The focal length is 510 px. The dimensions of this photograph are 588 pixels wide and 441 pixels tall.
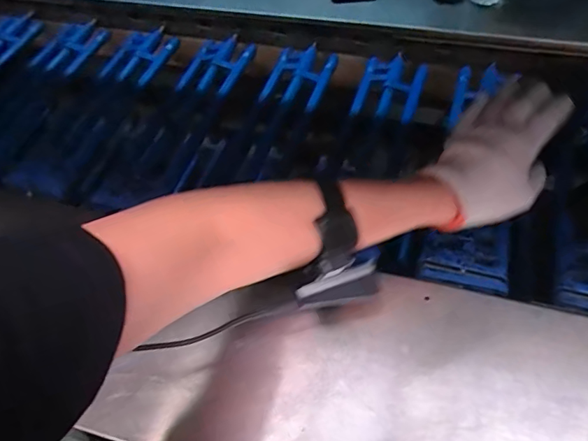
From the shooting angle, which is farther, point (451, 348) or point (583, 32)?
point (583, 32)

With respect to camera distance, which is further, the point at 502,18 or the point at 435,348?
the point at 502,18

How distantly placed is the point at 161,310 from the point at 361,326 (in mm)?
229

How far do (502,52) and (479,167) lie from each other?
0.410m

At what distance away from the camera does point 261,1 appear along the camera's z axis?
0.912 m

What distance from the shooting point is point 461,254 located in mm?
567

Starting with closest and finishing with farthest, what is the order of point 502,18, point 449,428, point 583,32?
point 449,428 < point 583,32 < point 502,18

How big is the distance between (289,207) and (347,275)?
8.3 centimetres

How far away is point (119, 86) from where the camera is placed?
83.5 centimetres

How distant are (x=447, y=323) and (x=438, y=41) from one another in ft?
1.641

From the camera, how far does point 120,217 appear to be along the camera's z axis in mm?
340

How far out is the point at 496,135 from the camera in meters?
0.472

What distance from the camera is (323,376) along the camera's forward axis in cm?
46.4

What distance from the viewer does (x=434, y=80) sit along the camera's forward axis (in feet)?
2.736

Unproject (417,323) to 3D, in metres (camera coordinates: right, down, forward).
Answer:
(0.118, 0.098, 0.484)

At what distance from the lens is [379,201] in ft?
1.394

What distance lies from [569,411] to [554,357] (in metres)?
0.047

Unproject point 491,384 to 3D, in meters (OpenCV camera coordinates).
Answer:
(0.172, 0.144, 0.442)

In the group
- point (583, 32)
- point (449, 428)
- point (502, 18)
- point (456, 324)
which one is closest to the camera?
point (449, 428)

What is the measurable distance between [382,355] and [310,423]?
0.090 m

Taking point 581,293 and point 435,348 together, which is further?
point 581,293

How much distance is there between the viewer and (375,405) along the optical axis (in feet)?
1.455

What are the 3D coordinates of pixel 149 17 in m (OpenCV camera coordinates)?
(-0.255, -0.360, 0.915)
